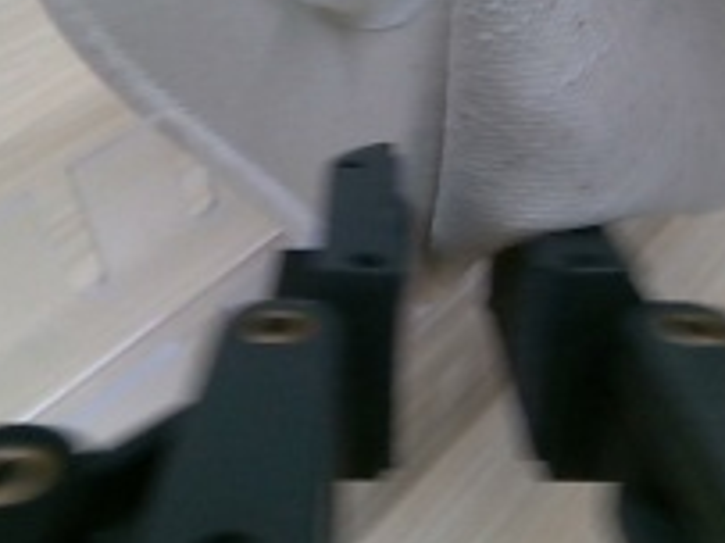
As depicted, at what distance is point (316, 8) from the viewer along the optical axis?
0.437ft

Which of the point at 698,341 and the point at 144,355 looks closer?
the point at 698,341

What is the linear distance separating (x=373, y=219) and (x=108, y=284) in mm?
149

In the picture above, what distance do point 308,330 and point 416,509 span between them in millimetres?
134

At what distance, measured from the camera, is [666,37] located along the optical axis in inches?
3.30

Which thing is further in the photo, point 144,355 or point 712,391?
point 144,355

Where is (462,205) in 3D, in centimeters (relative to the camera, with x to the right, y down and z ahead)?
(1.2, -0.8, 9.6)

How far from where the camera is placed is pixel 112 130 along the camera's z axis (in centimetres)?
30.9

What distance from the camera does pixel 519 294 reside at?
0.091 metres

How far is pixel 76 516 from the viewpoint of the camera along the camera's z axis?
6.1 centimetres

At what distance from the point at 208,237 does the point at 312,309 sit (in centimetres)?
16.9

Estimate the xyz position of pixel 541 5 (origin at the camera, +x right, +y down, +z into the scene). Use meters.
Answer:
(0.019, -0.028, 0.080)

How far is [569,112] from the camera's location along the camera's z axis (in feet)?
0.284

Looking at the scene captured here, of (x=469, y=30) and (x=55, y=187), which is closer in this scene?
(x=469, y=30)

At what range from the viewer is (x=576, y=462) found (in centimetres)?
9.0

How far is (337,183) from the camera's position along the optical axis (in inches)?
4.08

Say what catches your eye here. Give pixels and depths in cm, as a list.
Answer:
- cloth [705, 1]: 8.1 cm

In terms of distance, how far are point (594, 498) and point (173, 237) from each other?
0.137m
